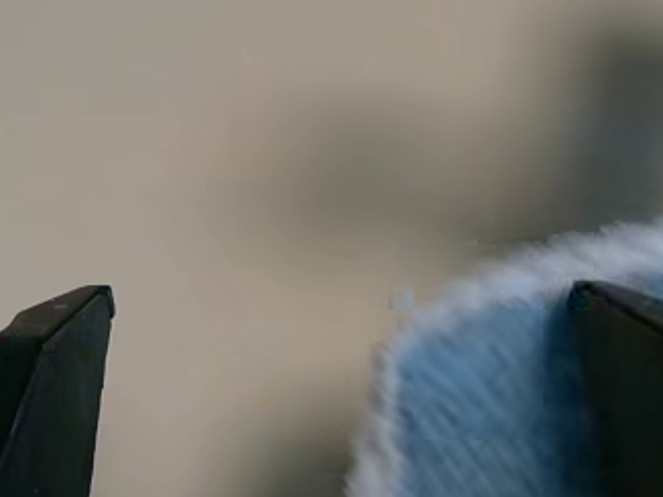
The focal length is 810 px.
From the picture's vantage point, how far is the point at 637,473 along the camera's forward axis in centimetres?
10.1

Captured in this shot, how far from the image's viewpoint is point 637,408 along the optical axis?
0.338 ft

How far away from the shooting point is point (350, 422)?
21.8 centimetres

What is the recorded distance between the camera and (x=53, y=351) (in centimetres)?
9.8
